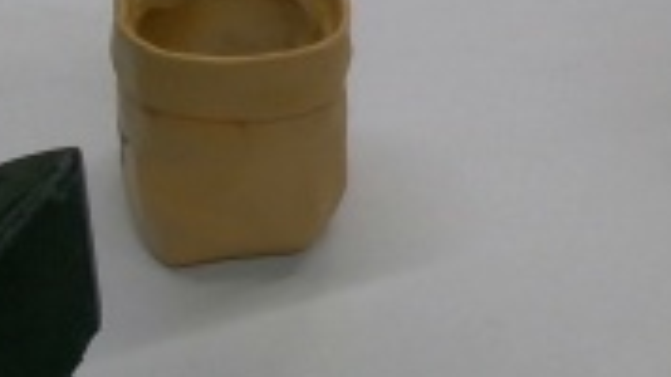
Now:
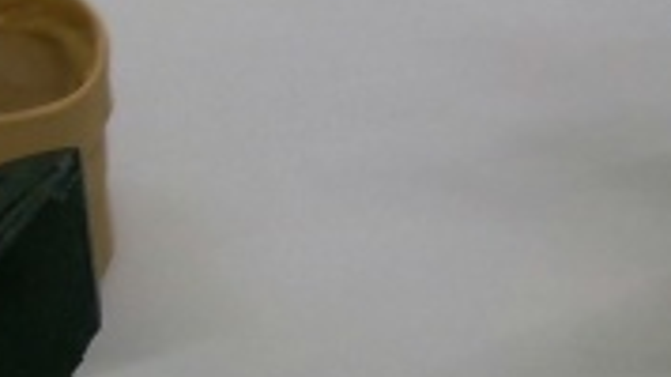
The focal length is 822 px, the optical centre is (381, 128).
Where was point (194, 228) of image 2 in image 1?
[401, 169]
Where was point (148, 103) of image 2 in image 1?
hidden
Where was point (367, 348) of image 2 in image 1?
[574, 270]
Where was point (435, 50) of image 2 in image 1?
[593, 10]
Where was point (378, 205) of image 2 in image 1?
[563, 148]
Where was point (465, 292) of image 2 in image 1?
[657, 223]
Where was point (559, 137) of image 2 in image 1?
out of view
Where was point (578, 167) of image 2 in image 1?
out of view
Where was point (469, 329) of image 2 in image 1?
[666, 255]
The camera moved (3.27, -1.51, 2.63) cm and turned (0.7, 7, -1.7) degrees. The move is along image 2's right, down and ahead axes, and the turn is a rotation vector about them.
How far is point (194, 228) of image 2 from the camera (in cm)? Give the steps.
Same point in image 1: (401, 169)
Lens distortion: small
Without the rotation = (401, 169) rotated by (-0.7, -7, 1.7) degrees = (299, 178)
Disparity in x = 299 − 194 = 105 px
Pixels from centre = 299 − 381 = -82 px
Depth = (focal length × move right − pixels from centre × move ahead) / disparity = (822 × 3.27 − (-82) × 2.63) / 105 = (2687.94 − (-215.66)) / 105 = 2903.6 / 105 = 27.7 cm
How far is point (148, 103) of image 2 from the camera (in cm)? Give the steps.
Same point in image 1: hidden, so can't triangulate
Depth by eye ≈ 32.7 cm
